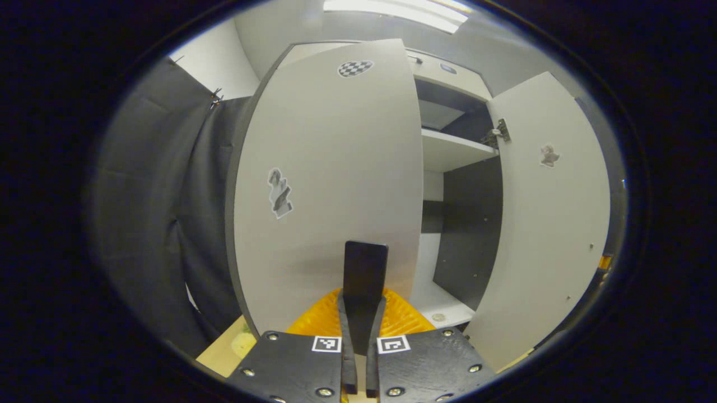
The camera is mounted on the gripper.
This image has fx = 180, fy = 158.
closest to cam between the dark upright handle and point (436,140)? dark upright handle
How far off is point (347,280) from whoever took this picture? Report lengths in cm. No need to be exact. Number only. 13
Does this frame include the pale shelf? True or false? True.
